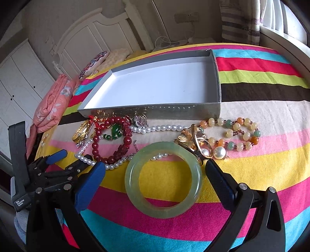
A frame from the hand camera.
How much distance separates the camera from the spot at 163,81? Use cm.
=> roughly 22.4 centimetres
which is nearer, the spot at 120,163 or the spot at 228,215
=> the spot at 228,215
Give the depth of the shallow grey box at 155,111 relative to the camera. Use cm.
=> roughly 16.1 centimetres
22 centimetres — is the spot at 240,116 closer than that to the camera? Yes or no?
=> yes
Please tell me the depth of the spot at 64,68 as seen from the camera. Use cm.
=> roughly 122.5 centimetres
